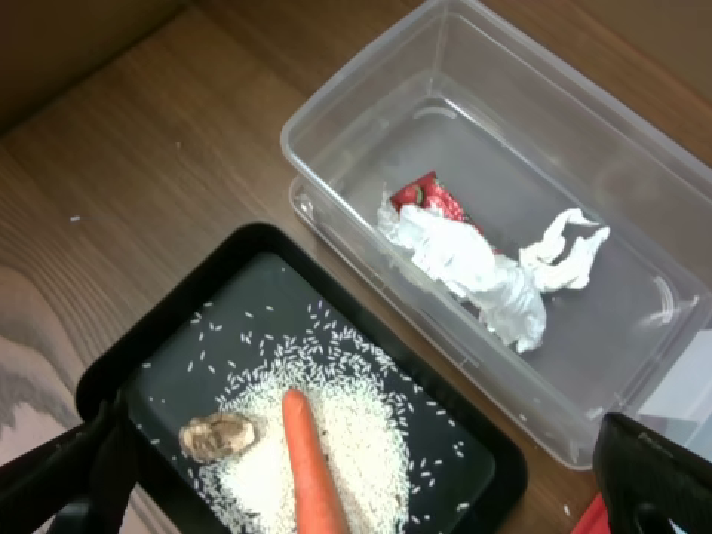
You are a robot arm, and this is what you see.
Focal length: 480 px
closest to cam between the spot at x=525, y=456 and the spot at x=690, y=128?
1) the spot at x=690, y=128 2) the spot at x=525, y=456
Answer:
2
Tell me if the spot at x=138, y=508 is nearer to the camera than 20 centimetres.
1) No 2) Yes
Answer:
1
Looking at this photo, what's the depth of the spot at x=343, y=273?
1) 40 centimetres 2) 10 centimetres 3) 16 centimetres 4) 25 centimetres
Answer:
1
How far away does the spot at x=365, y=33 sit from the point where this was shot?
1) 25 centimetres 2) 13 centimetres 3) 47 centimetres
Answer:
3
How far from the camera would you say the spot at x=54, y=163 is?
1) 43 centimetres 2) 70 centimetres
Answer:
1
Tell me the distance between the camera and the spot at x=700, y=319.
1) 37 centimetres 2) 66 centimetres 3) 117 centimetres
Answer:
1
